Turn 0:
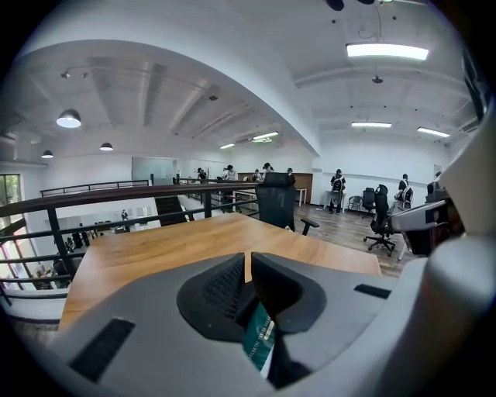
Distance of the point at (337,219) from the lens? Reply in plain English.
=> Somewhere near 10.0 feet.
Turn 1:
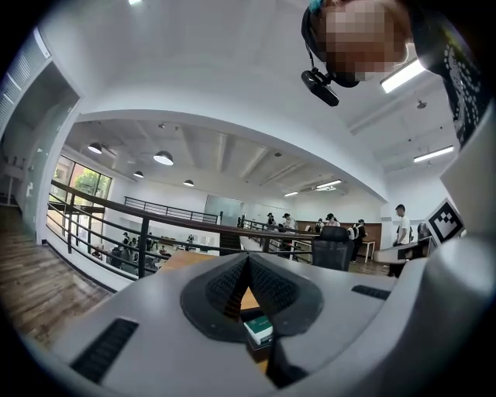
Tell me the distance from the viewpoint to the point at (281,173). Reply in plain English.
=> Around 16.6 feet.
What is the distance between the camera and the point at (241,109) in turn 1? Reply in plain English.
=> Close to 4.3 feet.
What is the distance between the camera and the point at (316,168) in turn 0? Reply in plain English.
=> About 14.3 feet from the camera.
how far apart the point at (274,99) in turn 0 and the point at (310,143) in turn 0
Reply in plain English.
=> I'd say 6.7 feet.
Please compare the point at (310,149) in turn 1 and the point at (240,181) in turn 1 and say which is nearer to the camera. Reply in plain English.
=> The nearer one is the point at (310,149) in turn 1.
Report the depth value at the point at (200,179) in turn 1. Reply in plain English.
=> 19.1 feet or so.
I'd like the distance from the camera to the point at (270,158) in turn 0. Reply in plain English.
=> 18.2 feet or so.
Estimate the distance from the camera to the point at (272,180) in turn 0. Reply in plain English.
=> 4.3 feet or so.
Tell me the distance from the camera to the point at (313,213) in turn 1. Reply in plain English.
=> It's about 18.1 feet away.
